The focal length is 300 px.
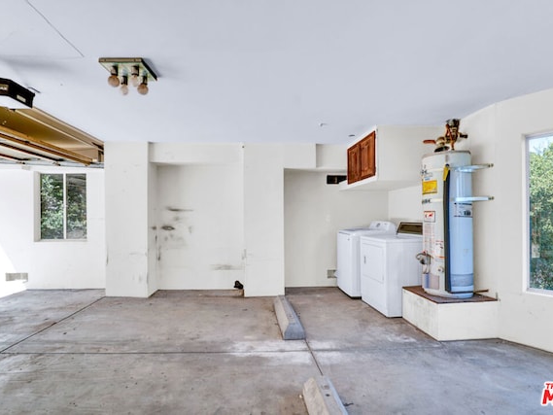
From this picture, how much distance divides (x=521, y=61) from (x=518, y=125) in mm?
938

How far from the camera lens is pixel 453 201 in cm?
313

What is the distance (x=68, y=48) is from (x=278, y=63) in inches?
58.2

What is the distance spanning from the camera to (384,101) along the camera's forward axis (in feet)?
9.98

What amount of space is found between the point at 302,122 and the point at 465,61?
183cm

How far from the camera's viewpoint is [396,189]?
16.0ft

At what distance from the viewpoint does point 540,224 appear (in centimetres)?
292

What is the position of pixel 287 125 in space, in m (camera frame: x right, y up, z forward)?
(0.14, 1.05, 3.82)

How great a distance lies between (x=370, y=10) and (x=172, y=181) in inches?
169

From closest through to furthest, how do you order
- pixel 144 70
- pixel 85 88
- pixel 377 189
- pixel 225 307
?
pixel 144 70 → pixel 85 88 → pixel 225 307 → pixel 377 189

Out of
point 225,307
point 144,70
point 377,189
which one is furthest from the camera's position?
point 377,189

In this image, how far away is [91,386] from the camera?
2278mm

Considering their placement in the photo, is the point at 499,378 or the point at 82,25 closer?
the point at 82,25

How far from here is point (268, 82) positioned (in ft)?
8.52

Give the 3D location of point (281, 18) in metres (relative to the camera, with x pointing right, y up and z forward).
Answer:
(0.03, 1.12, 1.76)

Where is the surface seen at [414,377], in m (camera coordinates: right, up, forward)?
(1.10, -1.36, 2.37)

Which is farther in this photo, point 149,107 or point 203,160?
point 203,160

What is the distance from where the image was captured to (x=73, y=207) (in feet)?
17.3

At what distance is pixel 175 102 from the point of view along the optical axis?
306 centimetres

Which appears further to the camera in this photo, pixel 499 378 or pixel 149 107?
pixel 149 107

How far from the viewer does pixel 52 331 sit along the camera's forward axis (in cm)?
331

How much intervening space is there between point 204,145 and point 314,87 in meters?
2.59

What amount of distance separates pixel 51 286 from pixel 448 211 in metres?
6.23
